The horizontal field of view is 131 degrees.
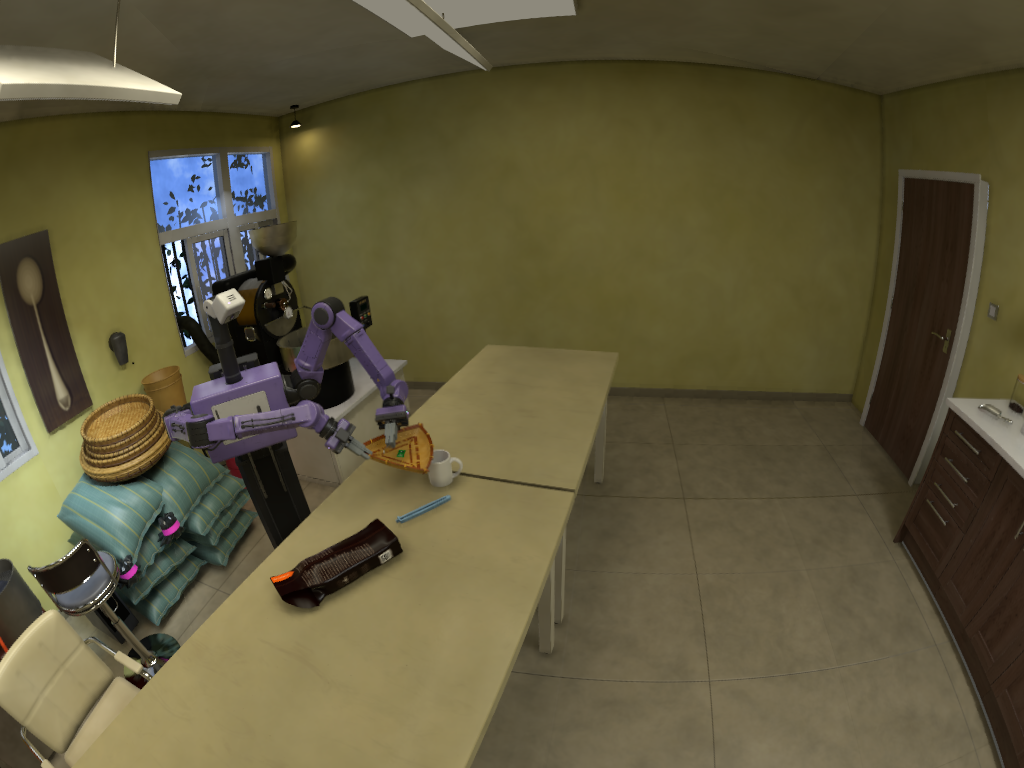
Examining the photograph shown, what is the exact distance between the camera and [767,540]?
202.5 centimetres

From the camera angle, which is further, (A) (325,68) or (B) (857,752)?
(A) (325,68)

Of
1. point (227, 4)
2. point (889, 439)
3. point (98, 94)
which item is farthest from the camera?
point (889, 439)

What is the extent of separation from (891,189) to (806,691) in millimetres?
3456

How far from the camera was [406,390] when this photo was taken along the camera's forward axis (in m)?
1.428

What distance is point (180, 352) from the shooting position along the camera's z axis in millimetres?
2546

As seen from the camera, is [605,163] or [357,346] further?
[605,163]

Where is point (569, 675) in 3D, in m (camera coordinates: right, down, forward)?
(0.227, 1.150, 1.499)

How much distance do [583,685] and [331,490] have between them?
197.6cm

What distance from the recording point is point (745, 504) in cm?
231.4

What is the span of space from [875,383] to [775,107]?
7.405 feet

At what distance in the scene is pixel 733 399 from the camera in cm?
350.1

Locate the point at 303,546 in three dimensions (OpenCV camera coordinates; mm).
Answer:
(-599, 467, 1133)

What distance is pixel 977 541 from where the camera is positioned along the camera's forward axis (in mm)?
1102

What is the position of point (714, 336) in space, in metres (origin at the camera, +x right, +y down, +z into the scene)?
(1.626, -0.381, 3.332)

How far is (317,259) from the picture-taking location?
12.216 ft

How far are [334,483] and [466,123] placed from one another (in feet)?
9.100

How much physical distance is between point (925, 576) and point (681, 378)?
2440 millimetres

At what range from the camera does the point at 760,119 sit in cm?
254.9

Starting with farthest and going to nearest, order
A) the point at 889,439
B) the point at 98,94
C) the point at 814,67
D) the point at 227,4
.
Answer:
the point at 889,439
the point at 814,67
the point at 227,4
the point at 98,94

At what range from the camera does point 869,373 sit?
9.675ft

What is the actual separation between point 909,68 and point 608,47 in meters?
2.034

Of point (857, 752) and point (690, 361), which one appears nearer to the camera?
point (857, 752)
